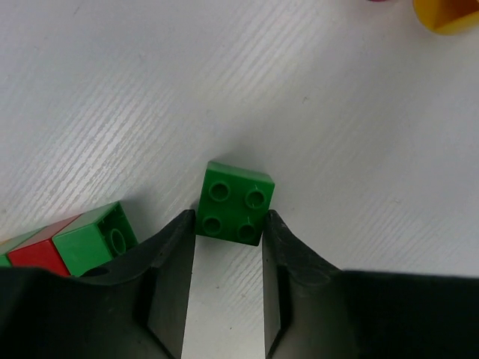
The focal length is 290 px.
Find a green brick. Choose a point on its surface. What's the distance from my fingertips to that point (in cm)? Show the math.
Where the fingertips would meet: at (225, 217), depth ≈ 14.9 cm
Green brick: at (235, 200), depth ≈ 13.0 cm
Forward = object depth − fingertip depth = 13.0 − 14.9 = -1.9 cm
Right of the fingertips ≈ 0.5 cm
Down from the fingertips ≈ -1.0 cm
Total distance = √(forward² + right² + down²) = √((-1.9)² + 0.5² + (-1.0)²) = 2.2 cm
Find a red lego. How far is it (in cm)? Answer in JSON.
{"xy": [37, 252], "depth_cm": 11.6}
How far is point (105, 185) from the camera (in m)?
0.141
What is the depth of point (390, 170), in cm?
14.8
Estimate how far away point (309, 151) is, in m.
0.143
